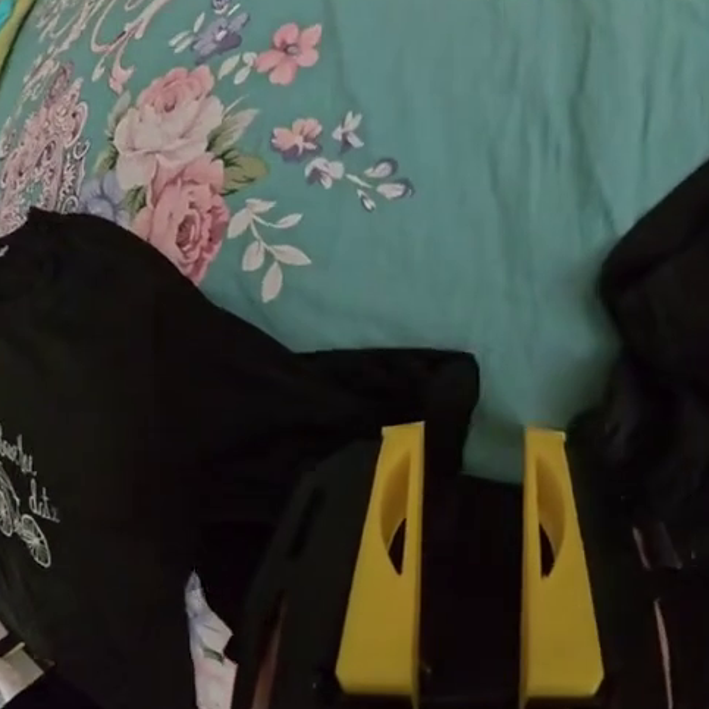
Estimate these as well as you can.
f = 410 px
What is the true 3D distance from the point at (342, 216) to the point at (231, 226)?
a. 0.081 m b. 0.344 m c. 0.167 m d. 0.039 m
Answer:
a
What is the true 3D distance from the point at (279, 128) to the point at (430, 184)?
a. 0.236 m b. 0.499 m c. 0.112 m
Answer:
c
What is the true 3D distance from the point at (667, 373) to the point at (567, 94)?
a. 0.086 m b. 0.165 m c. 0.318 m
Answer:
b
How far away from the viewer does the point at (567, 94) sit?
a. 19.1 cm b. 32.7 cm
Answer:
a
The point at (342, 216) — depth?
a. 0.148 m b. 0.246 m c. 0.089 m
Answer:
b
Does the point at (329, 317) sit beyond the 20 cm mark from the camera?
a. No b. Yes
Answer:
b
